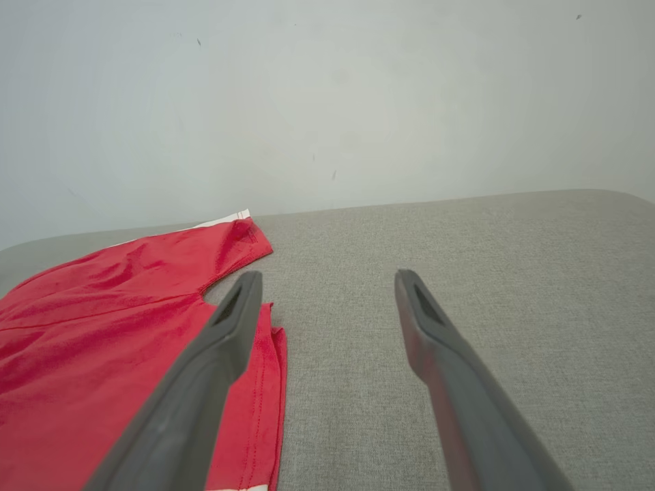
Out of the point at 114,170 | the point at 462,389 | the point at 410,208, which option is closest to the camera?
the point at 462,389

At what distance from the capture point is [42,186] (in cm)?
70.5

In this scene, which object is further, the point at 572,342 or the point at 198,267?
the point at 198,267

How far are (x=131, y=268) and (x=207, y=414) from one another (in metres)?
0.356

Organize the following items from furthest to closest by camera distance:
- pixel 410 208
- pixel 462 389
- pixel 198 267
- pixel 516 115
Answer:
pixel 516 115, pixel 410 208, pixel 198 267, pixel 462 389

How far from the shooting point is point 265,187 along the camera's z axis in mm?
631

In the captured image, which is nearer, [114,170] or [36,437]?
[36,437]

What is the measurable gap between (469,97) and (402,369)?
1.477 ft

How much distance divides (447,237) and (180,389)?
0.327 m

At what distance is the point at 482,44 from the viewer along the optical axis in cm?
46.5

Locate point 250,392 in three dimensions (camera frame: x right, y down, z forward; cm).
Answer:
(-5.2, 10.0, 22.7)

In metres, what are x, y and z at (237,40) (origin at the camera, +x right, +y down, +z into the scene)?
(-0.138, -0.316, 0.510)

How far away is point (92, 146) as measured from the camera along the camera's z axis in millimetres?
639

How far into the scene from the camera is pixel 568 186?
0.548m

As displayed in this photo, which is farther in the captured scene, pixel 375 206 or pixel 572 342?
pixel 375 206

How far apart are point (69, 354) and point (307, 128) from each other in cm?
44.6

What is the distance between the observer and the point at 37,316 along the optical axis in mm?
300

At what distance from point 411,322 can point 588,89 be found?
58.8cm

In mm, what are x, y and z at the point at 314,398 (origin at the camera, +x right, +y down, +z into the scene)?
(-9, 101, 221)

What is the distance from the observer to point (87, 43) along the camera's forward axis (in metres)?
0.543

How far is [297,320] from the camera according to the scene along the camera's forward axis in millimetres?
276

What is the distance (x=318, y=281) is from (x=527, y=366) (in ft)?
0.583

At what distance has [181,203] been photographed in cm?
67.5
